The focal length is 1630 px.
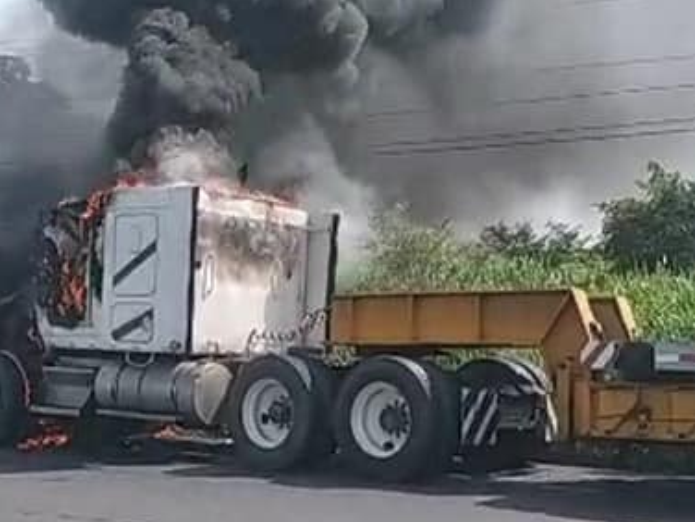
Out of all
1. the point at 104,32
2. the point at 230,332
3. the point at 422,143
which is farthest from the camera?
the point at 422,143

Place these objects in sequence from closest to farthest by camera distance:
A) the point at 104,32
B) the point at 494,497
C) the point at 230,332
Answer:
the point at 494,497 < the point at 230,332 < the point at 104,32

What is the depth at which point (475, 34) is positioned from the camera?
2237 centimetres

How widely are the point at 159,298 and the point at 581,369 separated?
4.32m

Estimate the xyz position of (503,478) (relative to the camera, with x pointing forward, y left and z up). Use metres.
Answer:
(13.04, -1.25, -1.74)

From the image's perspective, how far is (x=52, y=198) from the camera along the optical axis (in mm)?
18974

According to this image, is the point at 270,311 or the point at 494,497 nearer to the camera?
the point at 494,497

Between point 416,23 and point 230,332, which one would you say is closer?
point 230,332

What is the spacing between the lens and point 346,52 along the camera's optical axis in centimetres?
1950

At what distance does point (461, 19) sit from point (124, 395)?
9.13 metres

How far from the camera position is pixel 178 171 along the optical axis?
55.1ft

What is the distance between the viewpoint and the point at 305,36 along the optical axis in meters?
19.1

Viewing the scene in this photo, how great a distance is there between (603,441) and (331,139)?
9.40 meters

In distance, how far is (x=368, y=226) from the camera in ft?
71.8

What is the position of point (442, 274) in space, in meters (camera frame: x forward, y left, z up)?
(22.78, -1.33, -0.19)

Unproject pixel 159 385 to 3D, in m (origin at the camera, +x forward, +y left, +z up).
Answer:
(14.63, 1.70, -1.13)

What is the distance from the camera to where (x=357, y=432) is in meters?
12.9

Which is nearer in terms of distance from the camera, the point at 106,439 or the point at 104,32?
the point at 106,439

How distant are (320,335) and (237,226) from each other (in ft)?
4.57

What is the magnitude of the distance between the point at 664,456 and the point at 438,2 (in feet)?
29.0

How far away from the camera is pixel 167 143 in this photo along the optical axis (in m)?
17.2

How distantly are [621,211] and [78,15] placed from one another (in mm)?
15088

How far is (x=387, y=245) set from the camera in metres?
22.3
